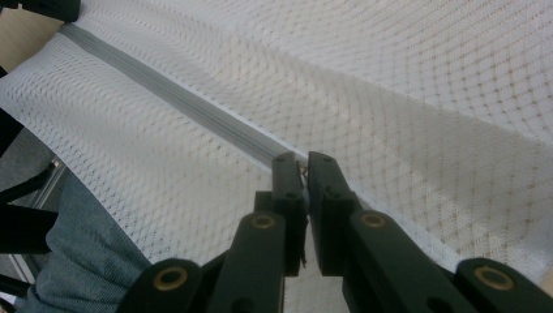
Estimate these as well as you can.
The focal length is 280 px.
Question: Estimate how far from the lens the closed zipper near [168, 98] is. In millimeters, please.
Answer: Roughly 202 mm.

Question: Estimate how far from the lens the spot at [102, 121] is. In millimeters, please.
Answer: Roughly 208 mm.

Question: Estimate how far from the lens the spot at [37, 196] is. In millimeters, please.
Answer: Roughly 1192 mm.

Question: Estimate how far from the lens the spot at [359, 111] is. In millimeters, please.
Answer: Roughly 160 mm.

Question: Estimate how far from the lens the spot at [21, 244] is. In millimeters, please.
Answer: Roughly 370 mm.

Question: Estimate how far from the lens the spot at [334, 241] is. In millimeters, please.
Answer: Roughly 77 mm.

